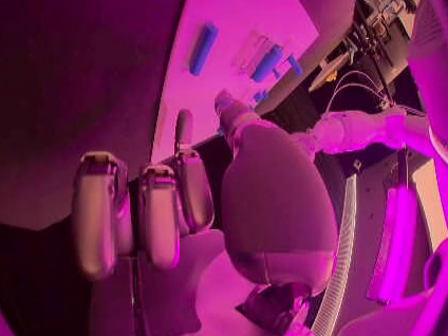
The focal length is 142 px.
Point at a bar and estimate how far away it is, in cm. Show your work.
Location: (204, 47)
Opposite edges: (192, 72), (212, 25)
Size in pixels = √((212 − 192)² + (72 − 25)²) = 51 px
Actual size ≈ 4.7 cm
Depth = focal length × actual size ÷ size in pixels = 142 × 4.7 ÷ 51 = 13.1 cm
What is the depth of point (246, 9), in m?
0.131
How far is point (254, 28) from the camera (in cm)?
16.3
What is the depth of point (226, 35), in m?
0.151
